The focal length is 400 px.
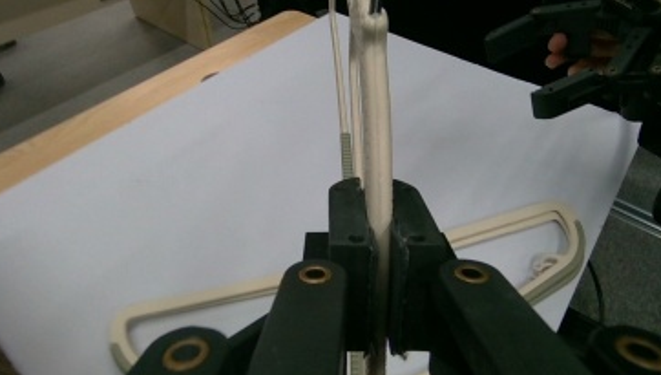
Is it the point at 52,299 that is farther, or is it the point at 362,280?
the point at 52,299

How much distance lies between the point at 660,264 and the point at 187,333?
1409mm

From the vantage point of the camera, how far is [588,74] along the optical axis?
0.850 feet

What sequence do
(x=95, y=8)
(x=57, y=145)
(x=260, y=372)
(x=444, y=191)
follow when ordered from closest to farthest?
(x=260, y=372), (x=444, y=191), (x=57, y=145), (x=95, y=8)

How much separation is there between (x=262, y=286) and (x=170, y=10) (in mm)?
1809

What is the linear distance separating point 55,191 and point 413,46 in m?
0.51

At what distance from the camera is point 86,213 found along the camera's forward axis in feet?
1.28

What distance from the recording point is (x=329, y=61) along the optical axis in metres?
0.58

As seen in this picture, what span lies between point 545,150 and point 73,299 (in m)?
0.50

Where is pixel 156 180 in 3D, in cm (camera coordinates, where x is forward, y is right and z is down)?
(42.2, -18.6, -0.8)

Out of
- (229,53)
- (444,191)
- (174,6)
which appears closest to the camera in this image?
(444,191)

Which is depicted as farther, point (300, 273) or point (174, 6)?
point (174, 6)

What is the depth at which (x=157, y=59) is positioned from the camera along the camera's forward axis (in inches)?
67.78

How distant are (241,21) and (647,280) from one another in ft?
6.04

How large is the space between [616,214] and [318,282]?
143.8cm

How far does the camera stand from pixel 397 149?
0.46 meters

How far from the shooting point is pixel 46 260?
0.35 m

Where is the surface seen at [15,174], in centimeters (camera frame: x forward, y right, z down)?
(45.2, -36.3, -1.5)

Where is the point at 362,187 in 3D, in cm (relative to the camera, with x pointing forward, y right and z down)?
(11.0, 0.9, 0.0)

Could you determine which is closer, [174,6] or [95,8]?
[95,8]

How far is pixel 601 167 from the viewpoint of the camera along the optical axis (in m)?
0.43

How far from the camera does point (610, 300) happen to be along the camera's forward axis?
3.345ft

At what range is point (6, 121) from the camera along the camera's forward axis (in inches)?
56.35
